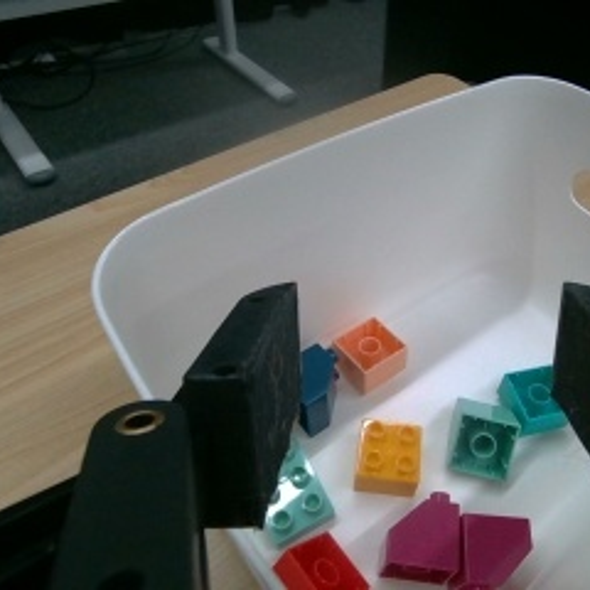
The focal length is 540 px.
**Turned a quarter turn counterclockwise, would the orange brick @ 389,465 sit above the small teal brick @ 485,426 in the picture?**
no

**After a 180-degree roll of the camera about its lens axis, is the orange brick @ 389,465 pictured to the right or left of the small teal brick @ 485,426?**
right

